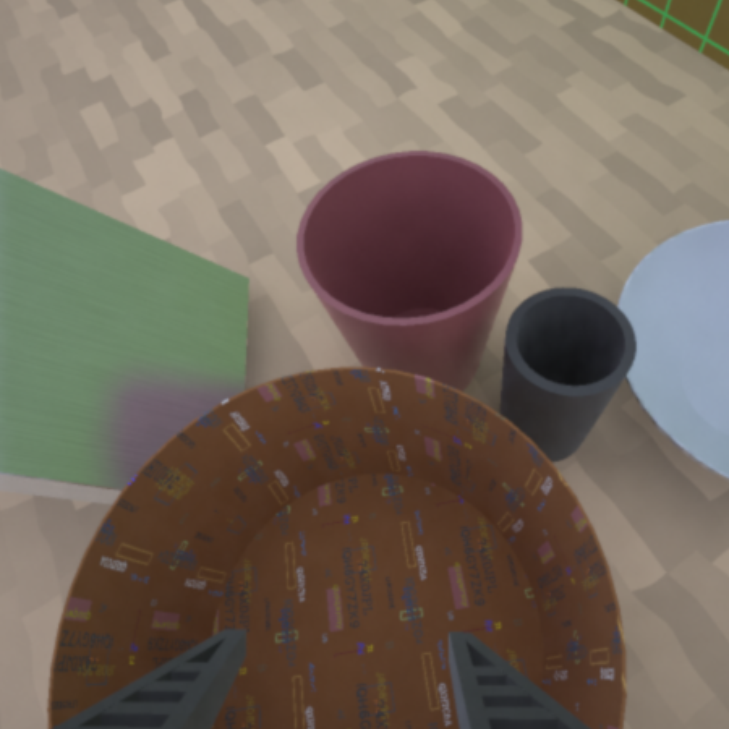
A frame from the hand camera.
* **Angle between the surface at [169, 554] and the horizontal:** 85°
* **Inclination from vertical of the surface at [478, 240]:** 8°
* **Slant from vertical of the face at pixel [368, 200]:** 8°
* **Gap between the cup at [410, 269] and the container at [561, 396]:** 0.7 cm
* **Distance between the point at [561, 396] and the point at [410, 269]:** 12.5 cm
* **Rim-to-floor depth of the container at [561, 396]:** 7.9 cm
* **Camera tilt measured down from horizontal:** 60°
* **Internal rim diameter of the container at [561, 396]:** 4.1 cm
